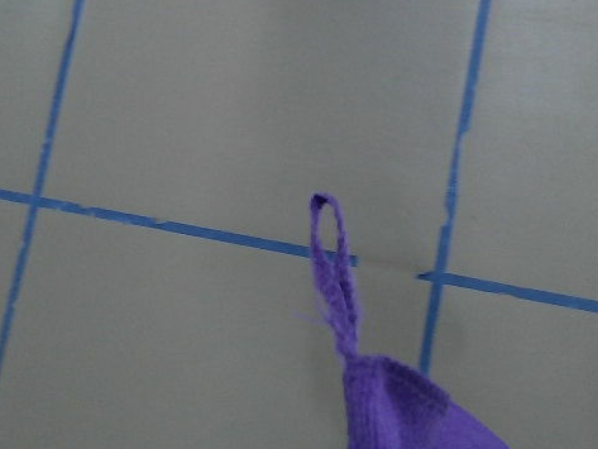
Distance of pixel column 543, row 416 from the lens? In mm, please.
Answer: Maybe 475 mm.
Quick sanity check: pixel column 427, row 434 more than 100 mm out from the camera? (Y/N)
Answer: Y
Pixel column 578, row 383 nearer to the lens than pixel column 12, row 166? (Y/N)
Answer: Y
